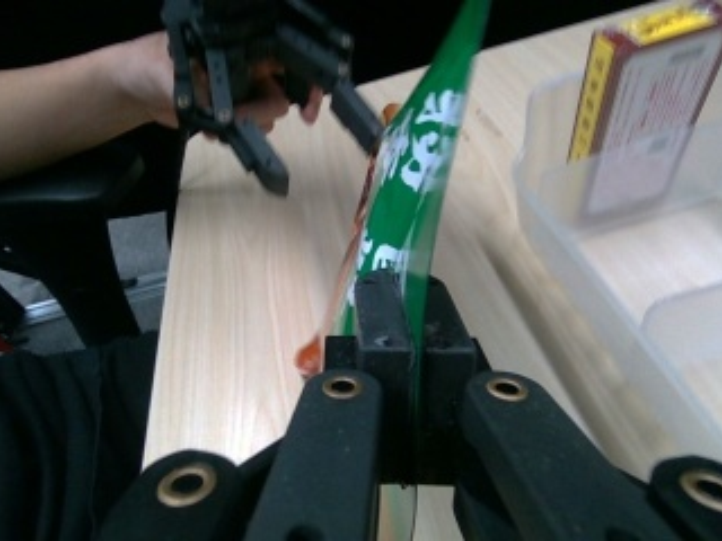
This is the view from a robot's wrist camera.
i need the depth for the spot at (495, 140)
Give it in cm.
41.3 cm.
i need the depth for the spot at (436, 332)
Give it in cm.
8.3 cm.
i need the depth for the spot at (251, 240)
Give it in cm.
38.4 cm.
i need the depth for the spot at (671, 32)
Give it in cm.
22.9 cm.
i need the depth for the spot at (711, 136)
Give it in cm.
28.1 cm.
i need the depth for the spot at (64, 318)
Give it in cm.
138.0 cm.
